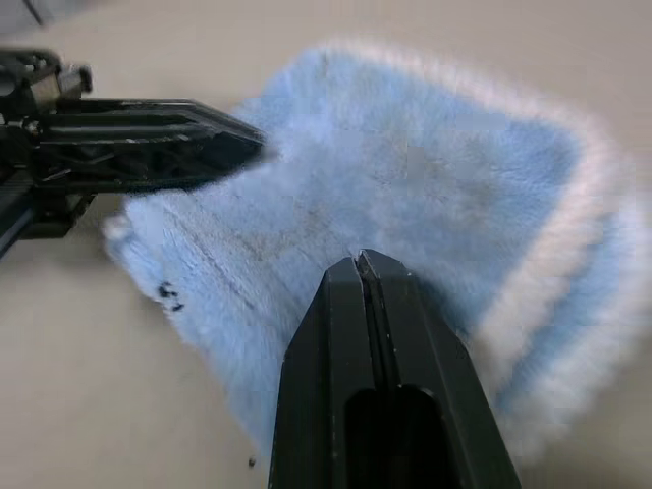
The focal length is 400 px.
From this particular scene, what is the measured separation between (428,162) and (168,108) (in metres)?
0.087

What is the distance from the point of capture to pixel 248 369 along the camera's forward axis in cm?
8.3

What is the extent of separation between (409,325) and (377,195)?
0.177 feet

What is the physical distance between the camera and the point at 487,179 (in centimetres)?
10.0

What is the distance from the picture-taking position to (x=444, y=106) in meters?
0.116

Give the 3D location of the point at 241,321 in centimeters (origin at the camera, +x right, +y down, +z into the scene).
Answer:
(-1.8, 1.7, 8.9)

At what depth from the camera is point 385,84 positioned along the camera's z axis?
0.129 meters

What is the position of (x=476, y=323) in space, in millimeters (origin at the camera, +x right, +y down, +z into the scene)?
(32, 16, 82)

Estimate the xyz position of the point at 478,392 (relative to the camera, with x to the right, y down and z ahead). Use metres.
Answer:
(0.024, 0.022, 0.061)

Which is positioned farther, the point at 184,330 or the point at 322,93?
the point at 322,93

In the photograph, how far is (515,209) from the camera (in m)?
0.093

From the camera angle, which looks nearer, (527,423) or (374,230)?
(527,423)

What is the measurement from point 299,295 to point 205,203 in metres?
0.048

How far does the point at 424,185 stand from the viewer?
0.108 metres

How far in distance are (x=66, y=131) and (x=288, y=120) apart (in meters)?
0.071

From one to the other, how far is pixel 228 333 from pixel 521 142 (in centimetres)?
8.4

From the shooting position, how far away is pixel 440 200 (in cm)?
10.4

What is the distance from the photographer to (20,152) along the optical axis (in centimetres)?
12.1

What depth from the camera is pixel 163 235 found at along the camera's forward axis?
4.47 inches

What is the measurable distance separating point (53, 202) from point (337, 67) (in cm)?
10.6

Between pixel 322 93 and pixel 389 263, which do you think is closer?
pixel 389 263
